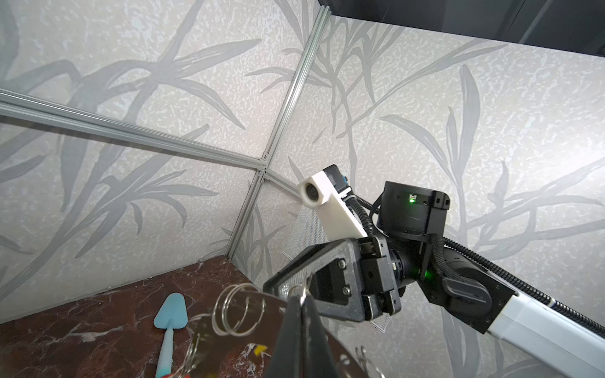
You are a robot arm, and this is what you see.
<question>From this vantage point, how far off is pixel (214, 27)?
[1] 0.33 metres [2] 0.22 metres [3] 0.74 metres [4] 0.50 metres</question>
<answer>[4]</answer>
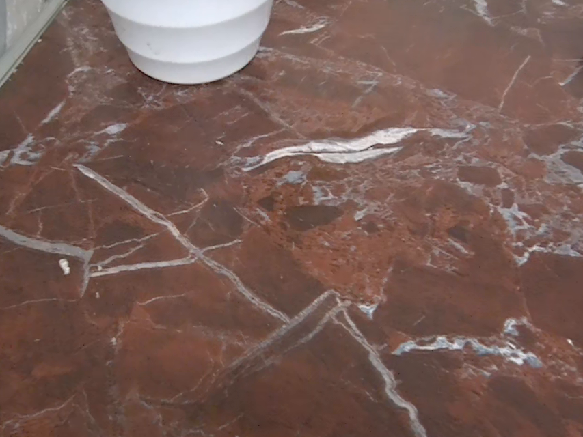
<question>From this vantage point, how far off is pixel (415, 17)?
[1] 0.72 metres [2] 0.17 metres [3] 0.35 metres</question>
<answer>[3]</answer>
